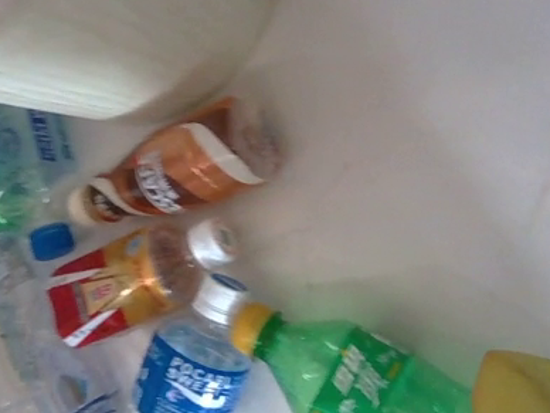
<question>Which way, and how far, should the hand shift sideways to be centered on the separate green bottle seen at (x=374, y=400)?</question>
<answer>Right 3.2 inches.</answer>
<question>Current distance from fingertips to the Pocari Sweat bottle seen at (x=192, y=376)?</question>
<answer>Approx. 9.1 inches.</answer>
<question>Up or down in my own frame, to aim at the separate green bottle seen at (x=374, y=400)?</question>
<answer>Down.</answer>
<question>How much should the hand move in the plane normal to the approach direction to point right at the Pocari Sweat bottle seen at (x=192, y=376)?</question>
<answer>Left 0.2 inches, down 6.6 inches.</answer>
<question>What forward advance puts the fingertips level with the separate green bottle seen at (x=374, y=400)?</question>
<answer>Approx. 4.7 inches.</answer>
